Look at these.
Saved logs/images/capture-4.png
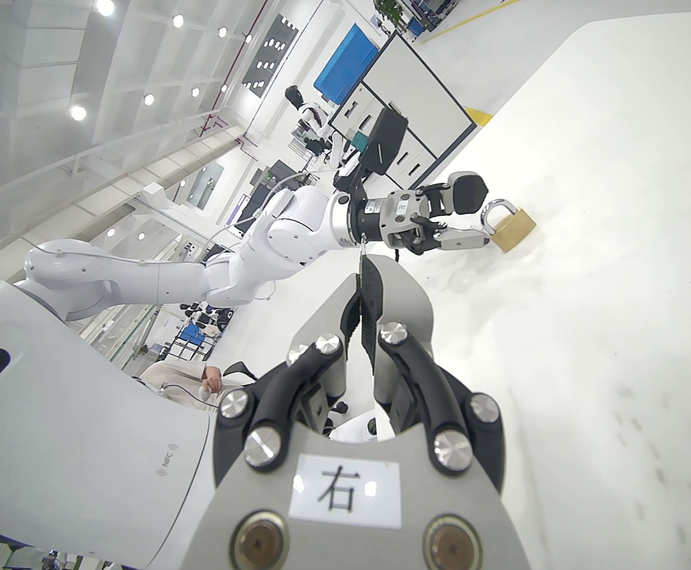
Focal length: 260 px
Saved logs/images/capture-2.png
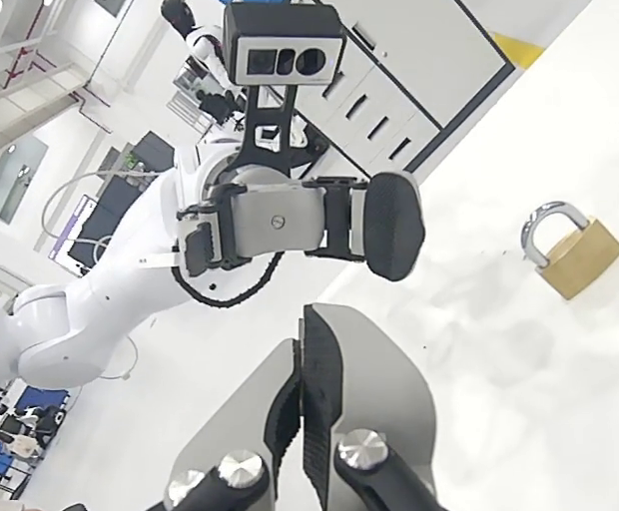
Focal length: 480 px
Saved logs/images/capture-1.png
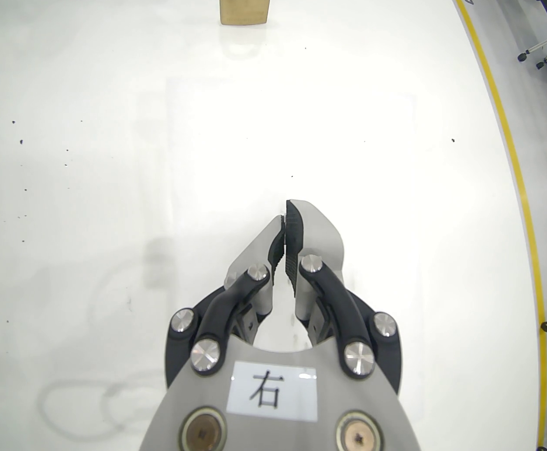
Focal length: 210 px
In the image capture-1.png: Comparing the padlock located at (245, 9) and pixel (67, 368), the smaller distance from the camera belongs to pixel (67, 368).
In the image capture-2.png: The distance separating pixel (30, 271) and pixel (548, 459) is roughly 634.4 centimeters.
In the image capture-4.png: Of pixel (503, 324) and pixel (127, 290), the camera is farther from pixel (127, 290).
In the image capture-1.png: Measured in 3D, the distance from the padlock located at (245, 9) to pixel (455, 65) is 24.9 centimeters.
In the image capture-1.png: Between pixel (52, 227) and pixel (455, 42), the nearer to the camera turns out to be pixel (52, 227).
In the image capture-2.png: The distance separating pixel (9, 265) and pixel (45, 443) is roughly 232.8 centimeters.
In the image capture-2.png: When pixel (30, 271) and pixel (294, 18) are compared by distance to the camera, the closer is pixel (294, 18).
